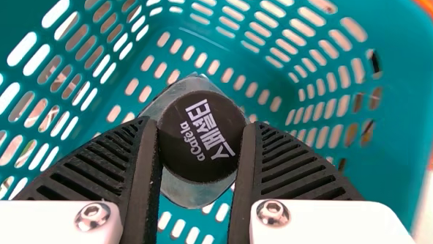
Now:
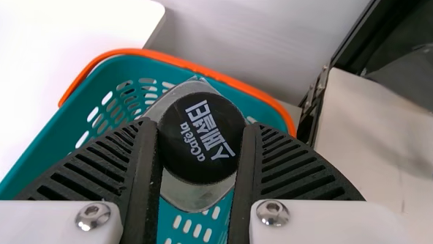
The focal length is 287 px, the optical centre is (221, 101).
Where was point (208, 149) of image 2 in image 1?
moved
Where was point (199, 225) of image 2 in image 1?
hidden
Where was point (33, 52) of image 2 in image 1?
out of view
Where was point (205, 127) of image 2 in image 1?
moved
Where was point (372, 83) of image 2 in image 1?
out of view
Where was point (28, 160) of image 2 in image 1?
out of view
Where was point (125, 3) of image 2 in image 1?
out of view
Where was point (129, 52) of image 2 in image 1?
out of view
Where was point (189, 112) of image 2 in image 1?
moved
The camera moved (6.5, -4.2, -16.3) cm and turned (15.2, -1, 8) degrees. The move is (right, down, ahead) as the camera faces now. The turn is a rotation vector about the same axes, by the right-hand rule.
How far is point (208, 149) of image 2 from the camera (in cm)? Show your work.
In image 1: it moved, so can't triangulate
Depth ≈ 11.9 cm
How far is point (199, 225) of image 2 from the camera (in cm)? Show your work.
In image 1: hidden, so can't triangulate
Depth ≈ 46.6 cm
